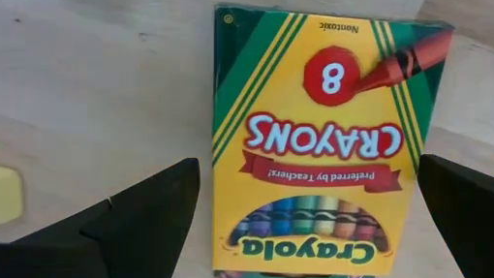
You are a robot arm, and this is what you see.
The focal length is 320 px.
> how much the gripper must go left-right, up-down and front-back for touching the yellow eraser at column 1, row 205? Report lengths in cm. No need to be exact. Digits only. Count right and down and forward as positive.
-12, +1, +0
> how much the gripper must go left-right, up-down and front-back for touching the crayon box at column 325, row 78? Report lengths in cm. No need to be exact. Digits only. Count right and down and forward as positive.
+0, -3, +0
